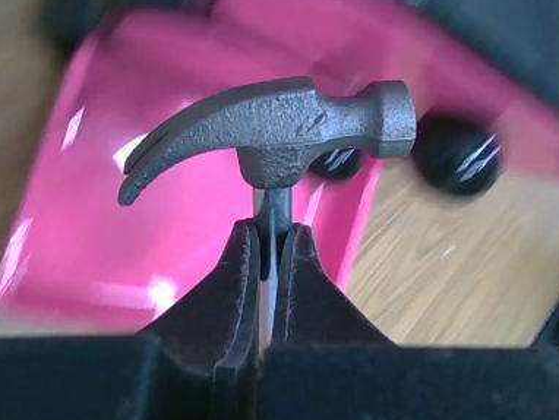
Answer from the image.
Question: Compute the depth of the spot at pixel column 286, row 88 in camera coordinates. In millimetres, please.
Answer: 116 mm

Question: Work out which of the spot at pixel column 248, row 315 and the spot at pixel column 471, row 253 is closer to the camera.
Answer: the spot at pixel column 248, row 315

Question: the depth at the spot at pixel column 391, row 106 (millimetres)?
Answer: 122 mm

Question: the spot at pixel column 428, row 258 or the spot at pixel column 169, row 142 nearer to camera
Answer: the spot at pixel column 169, row 142

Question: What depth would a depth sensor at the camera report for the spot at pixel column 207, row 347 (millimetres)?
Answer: 74 mm

